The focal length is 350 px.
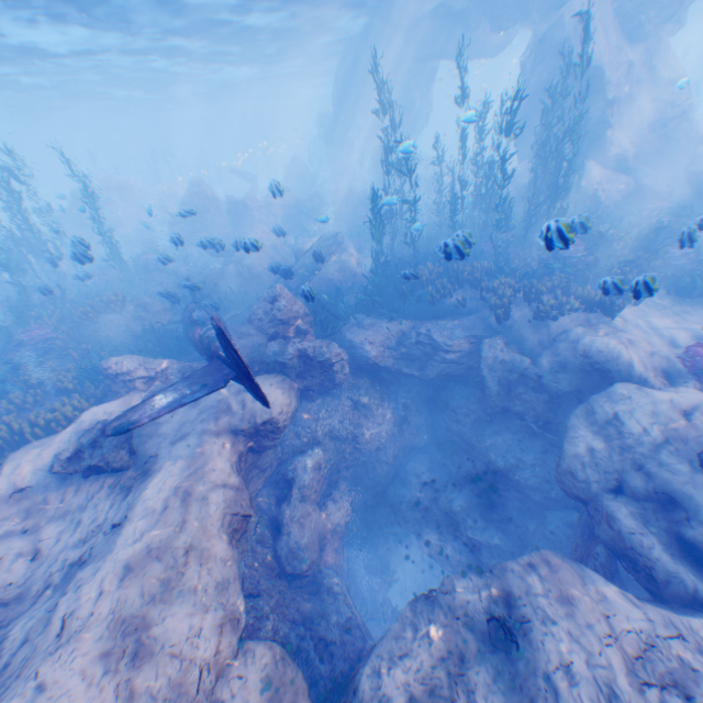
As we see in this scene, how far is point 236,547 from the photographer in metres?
6.36

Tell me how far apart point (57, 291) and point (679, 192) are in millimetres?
31420

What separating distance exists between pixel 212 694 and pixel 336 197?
26.9 m

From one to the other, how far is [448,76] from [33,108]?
63532mm

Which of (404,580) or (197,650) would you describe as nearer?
(197,650)

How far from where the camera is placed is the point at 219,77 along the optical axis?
3684 centimetres

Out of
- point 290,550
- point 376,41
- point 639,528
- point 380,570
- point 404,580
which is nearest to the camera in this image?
point 639,528

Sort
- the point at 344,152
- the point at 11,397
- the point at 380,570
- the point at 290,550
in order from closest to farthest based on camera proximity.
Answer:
the point at 290,550
the point at 11,397
the point at 380,570
the point at 344,152

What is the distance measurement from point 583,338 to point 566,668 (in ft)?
25.0

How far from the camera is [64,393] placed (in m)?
11.3

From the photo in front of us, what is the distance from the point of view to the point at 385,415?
12.4m

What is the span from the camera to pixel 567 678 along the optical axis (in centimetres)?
492

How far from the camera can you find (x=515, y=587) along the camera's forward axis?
5.78 meters

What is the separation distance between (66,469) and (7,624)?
2.55m

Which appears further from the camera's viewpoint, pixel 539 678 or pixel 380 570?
pixel 380 570

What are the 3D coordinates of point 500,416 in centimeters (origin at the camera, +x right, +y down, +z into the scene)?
(505, 222, 1192)

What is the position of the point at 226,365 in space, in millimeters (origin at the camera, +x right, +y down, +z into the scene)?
(-2767, 305, 7801)

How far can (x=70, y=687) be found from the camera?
14.1ft

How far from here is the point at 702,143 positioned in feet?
55.9

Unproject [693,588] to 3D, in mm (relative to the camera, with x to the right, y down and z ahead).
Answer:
(5711, 3951, 5867)

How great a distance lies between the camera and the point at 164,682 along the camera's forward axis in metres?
4.59

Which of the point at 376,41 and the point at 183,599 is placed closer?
the point at 183,599

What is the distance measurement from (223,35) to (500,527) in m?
32.8
